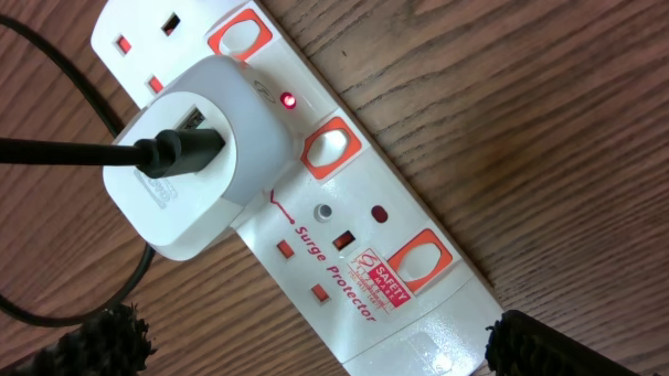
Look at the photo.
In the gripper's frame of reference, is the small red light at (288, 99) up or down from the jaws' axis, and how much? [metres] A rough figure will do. Up 0.05 metres
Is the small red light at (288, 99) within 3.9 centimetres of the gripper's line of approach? No
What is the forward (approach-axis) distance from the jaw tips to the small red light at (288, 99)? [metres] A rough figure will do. 0.06 metres
